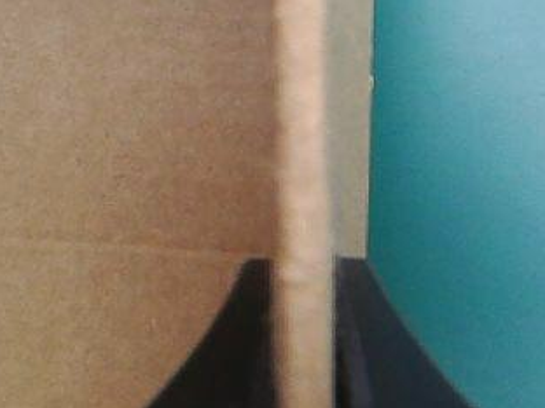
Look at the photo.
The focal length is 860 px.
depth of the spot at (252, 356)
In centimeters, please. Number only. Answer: 9
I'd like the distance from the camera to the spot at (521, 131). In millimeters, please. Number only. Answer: 219
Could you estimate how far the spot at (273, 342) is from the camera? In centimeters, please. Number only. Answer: 10
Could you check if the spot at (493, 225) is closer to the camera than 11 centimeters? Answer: Nope
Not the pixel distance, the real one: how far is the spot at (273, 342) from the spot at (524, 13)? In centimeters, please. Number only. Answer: 15
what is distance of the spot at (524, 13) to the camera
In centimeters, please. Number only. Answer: 22
